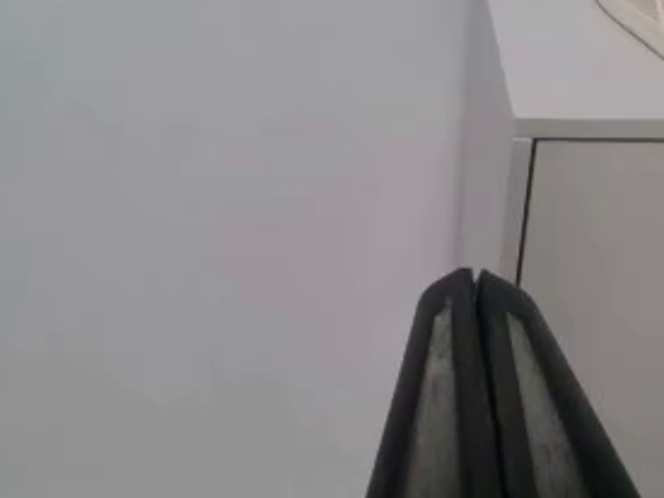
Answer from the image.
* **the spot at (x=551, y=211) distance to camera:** 34.2 centimeters
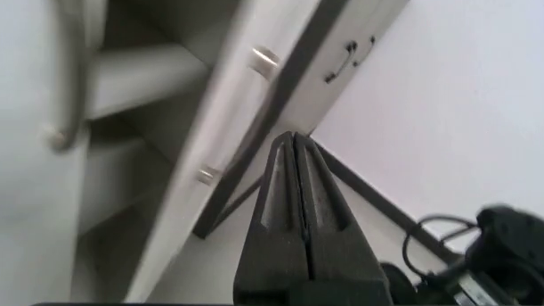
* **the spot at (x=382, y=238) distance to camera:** 116.5 centimeters
